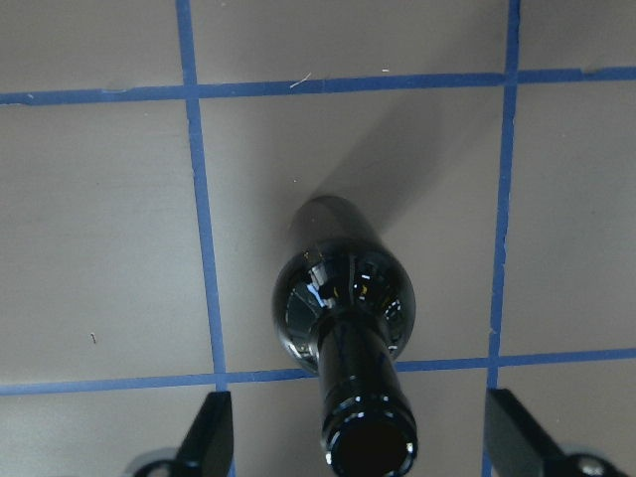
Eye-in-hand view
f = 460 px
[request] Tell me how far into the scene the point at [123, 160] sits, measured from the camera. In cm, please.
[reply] Estimated at 35.2 cm.
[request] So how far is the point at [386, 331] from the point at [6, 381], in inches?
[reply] roughly 14.4 in
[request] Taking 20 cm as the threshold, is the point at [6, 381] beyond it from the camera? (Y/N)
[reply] Y
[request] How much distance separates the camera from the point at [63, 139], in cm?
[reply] Roughly 34.6 cm.
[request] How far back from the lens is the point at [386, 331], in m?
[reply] 0.202 m, roughly.
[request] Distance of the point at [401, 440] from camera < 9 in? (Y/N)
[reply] Y
